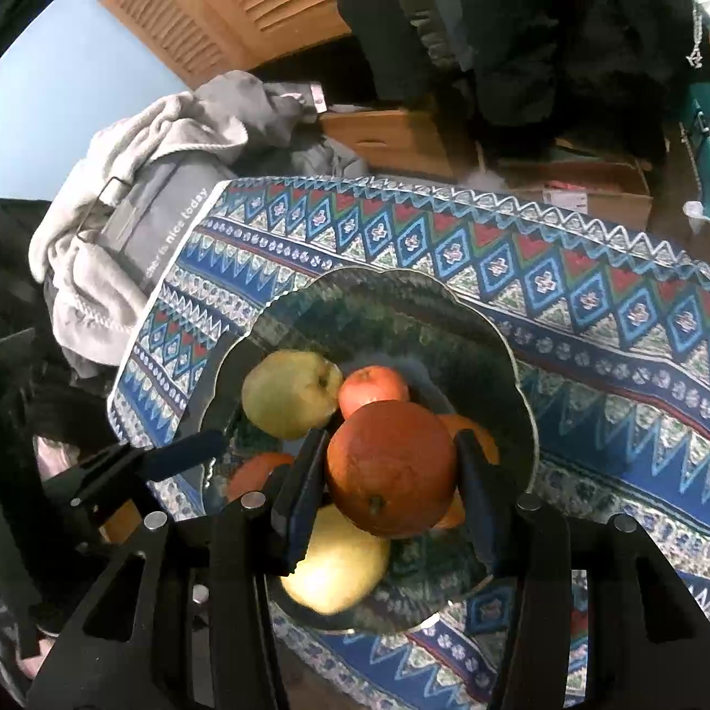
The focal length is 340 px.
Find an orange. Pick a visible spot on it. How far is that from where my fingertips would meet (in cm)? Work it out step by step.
Where the fingertips would meet: pixel (392, 446), depth ≈ 12.9 cm
Orange: pixel (390, 464), depth ≈ 9.3 cm
Ahead = object depth - fingertip depth = 9.3 - 12.9 = -3.6 cm
Right of the fingertips ≈ -0.1 cm
Down from the fingertips ≈ -0.5 cm
Distance = sqrt(ahead^2 + right^2 + down^2) = sqrt((-3.6)^2 + (-0.1)^2 + (-0.5)^2) = 3.6 cm
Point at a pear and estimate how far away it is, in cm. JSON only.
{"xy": [290, 392], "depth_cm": 20.8}
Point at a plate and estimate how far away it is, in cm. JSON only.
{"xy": [405, 321], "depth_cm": 25.7}
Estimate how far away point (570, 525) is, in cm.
6.9
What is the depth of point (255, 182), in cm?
37.4
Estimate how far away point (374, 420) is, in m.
0.10
